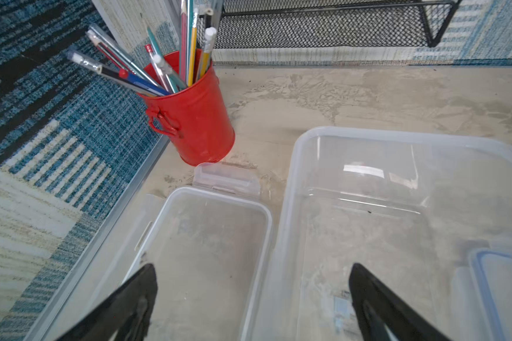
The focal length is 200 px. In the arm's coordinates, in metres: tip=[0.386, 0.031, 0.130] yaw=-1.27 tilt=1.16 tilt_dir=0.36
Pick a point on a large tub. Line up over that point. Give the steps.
Large tub: pixel (407, 233)
Going straight down, the gripper lands at: (271, 300)
Offset right in the picture: about 0.138 m
Offset up in the picture: about 0.048 m
Picture right, in the arm's axes = (cos(yaw), sin(yaw)) = (cos(-1.27), sin(-1.27)) = (0.296, -0.955)
Picture up, in the arm's axes = (-sin(yaw), cos(yaw)) = (0.955, 0.296)
Move = offset right * picture right + offset up * picture up = 0.138 * (0.296, -0.955) + 0.048 * (0.955, 0.296) = (0.087, -0.118) m
Goal = tip + move = (0.386, 0.031) + (0.087, -0.118) = (0.473, -0.087) m
Length of the move = sqrt(0.087^2 + (-0.118)^2) = 0.147 m
Lined up before moving (within 0.02 m)? 0.147 >= 0.02, so no
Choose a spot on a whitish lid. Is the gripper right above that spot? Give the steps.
Whitish lid: pixel (207, 257)
Going straight down, the gripper lands at: (271, 300)
Offset right in the picture: about -0.068 m
Offset up in the picture: about 0.038 m
Picture right, in the arm's axes = (cos(yaw), sin(yaw)) = (cos(-1.27), sin(-1.27)) = (0.296, -0.955)
Picture up, in the arm's axes = (-sin(yaw), cos(yaw)) = (0.955, 0.296)
Move = offset right * picture right + offset up * picture up = -0.068 * (0.296, -0.955) + 0.038 * (0.955, 0.296) = (0.016, 0.076) m
Goal = tip + move = (0.386, 0.031) + (0.016, 0.076) = (0.402, 0.107) m
Length of the move = sqrt(0.016^2 + 0.076^2) = 0.078 m
Lined up (within 0.02 m)? 0.078 >= 0.02, so no
